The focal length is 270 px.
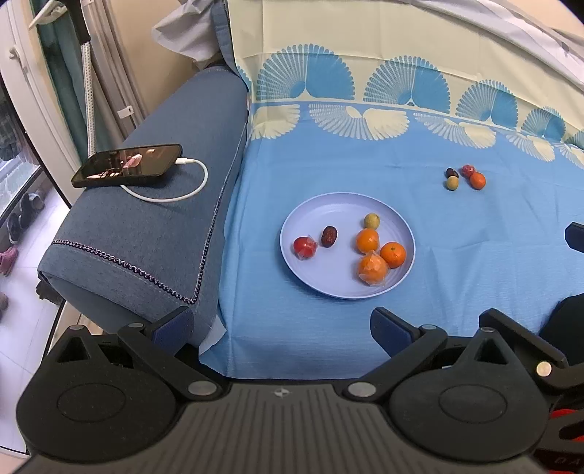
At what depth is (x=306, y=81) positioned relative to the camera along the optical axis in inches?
24.93

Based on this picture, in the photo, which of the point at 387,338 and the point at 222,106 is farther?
the point at 222,106

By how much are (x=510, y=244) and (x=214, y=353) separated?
51.7cm

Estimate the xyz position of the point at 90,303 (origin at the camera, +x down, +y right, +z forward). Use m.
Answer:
(0.065, -0.212, 0.237)

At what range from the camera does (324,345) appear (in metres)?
0.314

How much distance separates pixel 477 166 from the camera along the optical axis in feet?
1.685

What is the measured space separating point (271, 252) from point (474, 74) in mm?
805

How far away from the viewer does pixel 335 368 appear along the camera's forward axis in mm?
296

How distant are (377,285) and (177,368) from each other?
12.85 inches

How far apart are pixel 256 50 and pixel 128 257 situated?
634 mm

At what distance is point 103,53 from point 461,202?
3.279 ft

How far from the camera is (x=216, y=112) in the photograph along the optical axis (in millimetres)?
486

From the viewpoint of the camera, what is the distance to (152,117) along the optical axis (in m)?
0.442

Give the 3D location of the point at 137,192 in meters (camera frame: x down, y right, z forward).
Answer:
(-0.062, -0.179, 0.293)

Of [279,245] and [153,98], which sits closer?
[279,245]

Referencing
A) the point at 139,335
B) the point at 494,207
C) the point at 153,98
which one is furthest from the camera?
the point at 153,98

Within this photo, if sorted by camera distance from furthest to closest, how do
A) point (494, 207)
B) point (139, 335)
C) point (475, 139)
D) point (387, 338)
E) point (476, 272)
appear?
point (475, 139), point (494, 207), point (476, 272), point (387, 338), point (139, 335)

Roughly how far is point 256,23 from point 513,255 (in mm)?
792

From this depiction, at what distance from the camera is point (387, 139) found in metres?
0.596

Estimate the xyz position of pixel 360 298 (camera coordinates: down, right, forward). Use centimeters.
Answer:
(7.0, 9.7, 33.1)

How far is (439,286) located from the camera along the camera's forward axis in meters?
0.338

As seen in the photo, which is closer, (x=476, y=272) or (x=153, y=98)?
(x=476, y=272)

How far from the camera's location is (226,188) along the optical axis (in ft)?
1.564
